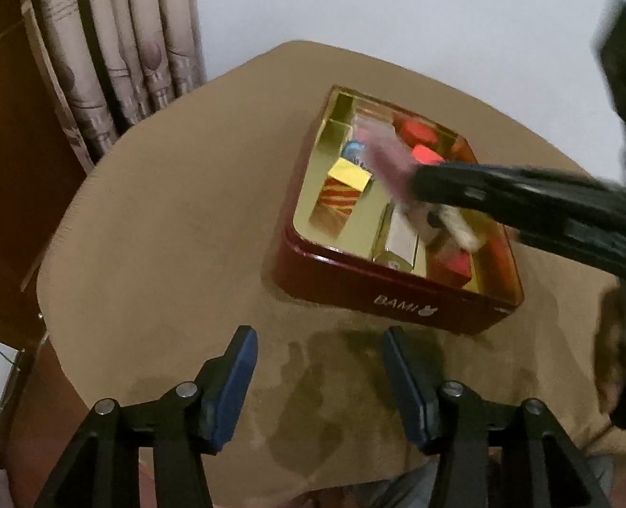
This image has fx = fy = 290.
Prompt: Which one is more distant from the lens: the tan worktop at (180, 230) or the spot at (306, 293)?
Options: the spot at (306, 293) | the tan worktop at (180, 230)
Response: the tan worktop at (180, 230)

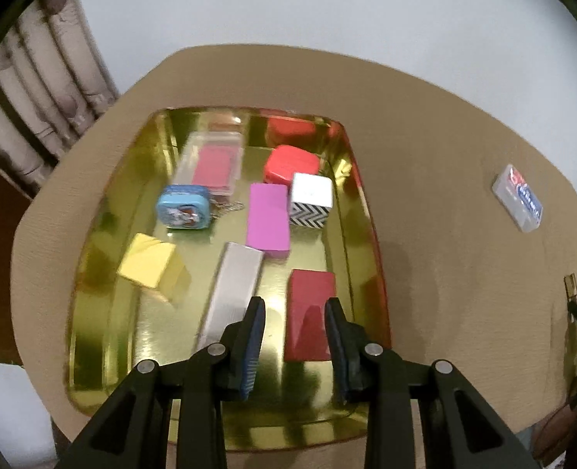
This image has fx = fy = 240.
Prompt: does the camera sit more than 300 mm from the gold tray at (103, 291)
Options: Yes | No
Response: No

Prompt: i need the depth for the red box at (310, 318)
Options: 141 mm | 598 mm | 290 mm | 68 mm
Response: 141 mm

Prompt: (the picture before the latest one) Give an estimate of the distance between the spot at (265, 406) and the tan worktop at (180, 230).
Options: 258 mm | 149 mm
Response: 149 mm

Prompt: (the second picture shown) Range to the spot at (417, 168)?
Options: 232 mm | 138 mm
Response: 232 mm

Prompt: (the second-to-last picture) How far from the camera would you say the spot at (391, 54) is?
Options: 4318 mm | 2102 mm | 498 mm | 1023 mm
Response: 498 mm

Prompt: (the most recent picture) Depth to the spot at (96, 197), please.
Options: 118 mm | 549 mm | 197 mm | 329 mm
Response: 197 mm

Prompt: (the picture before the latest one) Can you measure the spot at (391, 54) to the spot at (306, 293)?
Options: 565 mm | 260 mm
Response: 565 mm

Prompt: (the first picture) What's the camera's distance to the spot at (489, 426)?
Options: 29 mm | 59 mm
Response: 59 mm

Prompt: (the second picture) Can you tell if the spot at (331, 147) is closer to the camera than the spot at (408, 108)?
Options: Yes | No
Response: Yes

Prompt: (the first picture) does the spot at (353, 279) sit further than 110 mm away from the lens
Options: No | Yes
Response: Yes

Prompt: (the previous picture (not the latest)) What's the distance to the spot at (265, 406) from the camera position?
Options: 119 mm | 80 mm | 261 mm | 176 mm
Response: 176 mm

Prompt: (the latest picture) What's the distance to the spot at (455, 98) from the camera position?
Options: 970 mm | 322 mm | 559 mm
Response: 322 mm

